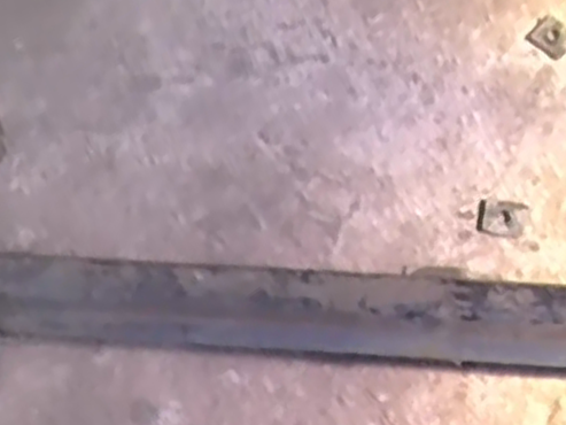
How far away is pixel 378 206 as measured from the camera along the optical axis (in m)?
0.742

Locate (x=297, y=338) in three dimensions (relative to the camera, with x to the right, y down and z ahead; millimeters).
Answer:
(11, 90, 632)

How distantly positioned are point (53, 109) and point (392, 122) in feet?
1.009

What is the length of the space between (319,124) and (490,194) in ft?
0.534

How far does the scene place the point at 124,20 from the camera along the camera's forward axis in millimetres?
860

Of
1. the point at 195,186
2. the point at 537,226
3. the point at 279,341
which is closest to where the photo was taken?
the point at 279,341

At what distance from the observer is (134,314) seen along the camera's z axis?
2.134 ft

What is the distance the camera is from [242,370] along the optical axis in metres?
0.709

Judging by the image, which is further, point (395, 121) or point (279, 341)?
point (395, 121)

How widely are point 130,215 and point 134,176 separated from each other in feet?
0.123

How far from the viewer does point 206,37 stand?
83.8 centimetres

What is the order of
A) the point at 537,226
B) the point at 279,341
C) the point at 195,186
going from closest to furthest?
the point at 279,341 < the point at 537,226 < the point at 195,186

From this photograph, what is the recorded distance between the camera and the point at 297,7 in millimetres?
839

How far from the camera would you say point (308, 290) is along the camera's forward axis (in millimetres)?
625

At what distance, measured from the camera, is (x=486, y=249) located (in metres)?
0.711

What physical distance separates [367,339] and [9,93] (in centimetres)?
43.5

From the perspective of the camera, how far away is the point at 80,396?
0.708 meters

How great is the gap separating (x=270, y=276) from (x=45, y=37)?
1.248ft

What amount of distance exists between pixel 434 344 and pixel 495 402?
101mm

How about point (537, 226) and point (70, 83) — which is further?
point (70, 83)

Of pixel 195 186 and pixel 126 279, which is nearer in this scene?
pixel 126 279

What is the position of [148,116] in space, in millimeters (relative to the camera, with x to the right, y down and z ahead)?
(-117, -84, 808)

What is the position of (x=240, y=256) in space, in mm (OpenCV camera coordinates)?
(-35, 37, 746)
